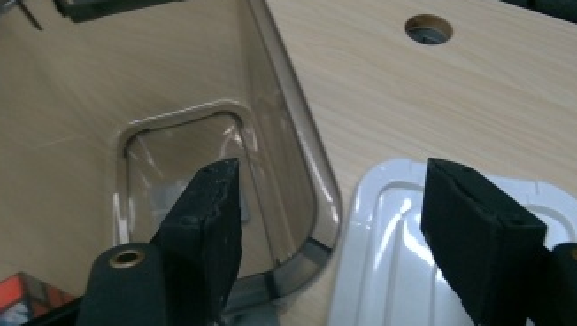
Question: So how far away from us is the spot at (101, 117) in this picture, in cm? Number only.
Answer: 32.5

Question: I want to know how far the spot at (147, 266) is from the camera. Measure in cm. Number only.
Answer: 6.5

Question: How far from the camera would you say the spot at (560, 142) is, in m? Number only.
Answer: 0.308

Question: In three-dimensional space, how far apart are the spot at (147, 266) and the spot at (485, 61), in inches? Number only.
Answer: 15.2

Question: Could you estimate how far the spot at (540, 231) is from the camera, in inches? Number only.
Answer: 2.6

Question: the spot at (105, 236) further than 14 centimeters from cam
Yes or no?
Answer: Yes.

